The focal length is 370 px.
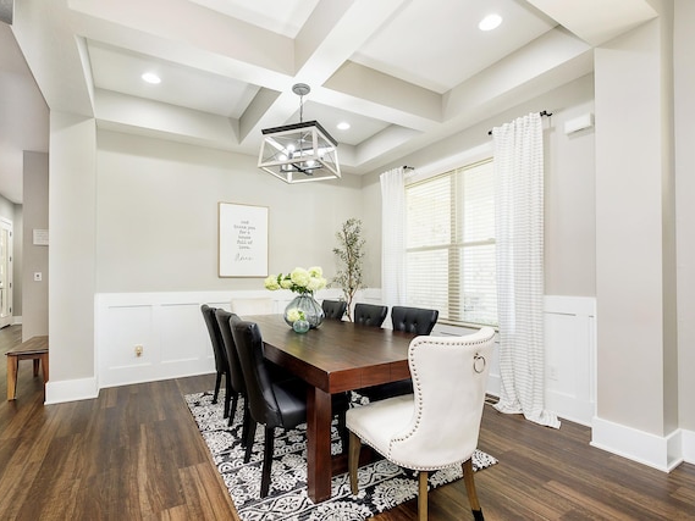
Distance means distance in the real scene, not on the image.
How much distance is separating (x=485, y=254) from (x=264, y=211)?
277 centimetres

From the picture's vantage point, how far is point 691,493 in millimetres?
2034

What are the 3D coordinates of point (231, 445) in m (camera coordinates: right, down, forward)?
(-0.80, 1.27, 2.47)

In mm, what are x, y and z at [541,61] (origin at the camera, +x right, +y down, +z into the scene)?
(1529, -1573, 2942)

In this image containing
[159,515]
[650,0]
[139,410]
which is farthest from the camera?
[139,410]

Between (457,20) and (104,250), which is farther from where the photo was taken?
(104,250)

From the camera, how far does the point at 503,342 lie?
3360 mm

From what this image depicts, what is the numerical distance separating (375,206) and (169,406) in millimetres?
3635

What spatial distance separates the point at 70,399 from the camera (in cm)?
331

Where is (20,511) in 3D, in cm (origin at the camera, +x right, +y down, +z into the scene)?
(-162, 124, 175)

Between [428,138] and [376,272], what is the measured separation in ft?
6.49

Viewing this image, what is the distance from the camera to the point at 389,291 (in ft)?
15.9

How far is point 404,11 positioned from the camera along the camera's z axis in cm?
260

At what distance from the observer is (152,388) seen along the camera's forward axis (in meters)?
3.73

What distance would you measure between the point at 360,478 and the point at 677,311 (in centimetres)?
228

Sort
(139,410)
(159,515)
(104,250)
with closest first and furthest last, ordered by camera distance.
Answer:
1. (159,515)
2. (139,410)
3. (104,250)

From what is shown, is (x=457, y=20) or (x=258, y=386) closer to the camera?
(x=258, y=386)

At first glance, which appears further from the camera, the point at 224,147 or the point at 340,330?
the point at 224,147

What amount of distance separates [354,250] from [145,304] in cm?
282

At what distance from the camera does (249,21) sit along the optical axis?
270cm

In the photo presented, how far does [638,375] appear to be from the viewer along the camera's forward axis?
2427 millimetres

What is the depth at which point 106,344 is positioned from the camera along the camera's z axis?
12.5 feet

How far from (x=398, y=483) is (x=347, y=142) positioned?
4247 millimetres
